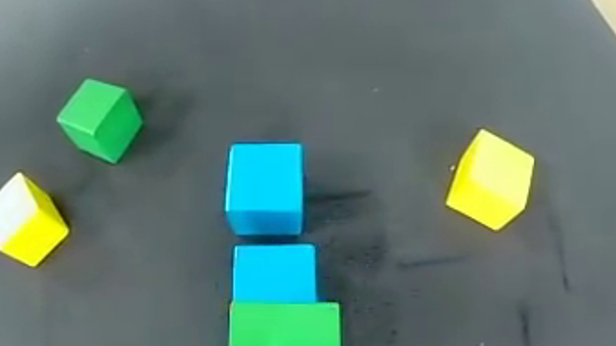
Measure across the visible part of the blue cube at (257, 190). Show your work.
Real size ≈ 3.0 cm
Endpoints: (226, 190), (303, 190)
Size in pixels = 303 - 226 = 77 px
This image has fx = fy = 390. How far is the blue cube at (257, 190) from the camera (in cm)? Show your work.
Distance from the camera = focal length · real size / size in pixels = 390 · 3.0 / 77 = 15.2 cm
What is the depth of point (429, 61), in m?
0.211
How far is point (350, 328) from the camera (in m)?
0.159
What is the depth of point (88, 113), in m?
0.167
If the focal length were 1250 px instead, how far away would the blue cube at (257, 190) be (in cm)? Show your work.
Distance from the camera = focal length · real size / size in pixels = 1250 · 3.0 / 77 = 48.7 cm
